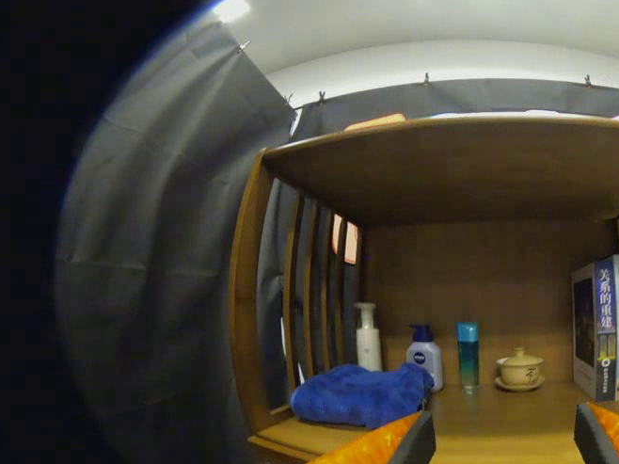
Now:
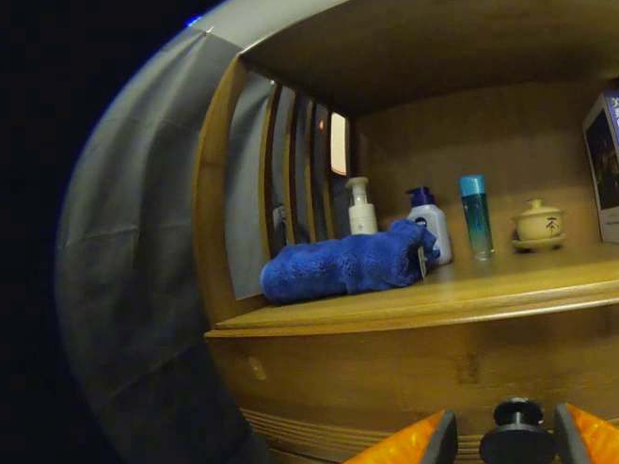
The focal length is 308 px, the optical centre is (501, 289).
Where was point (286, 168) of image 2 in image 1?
[306, 293]
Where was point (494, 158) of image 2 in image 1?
[489, 296]
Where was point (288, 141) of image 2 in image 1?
[309, 262]
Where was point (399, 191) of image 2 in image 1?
[401, 312]
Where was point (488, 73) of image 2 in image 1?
[497, 211]
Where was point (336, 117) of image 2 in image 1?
[350, 227]
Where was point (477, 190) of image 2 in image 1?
[471, 338]
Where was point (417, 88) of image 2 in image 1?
[429, 215]
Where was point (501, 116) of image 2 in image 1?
[502, 254]
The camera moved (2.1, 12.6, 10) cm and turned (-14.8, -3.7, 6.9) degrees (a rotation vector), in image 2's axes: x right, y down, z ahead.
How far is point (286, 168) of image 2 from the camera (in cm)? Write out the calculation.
Same point in image 1: (306, 293)
Lens distortion: too large to triangulate
Depth by eye ≈ 31.1 cm
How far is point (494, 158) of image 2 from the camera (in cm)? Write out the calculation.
Same point in image 1: (489, 296)
Lens distortion: too large to triangulate
Depth by eye ≈ 50.4 cm
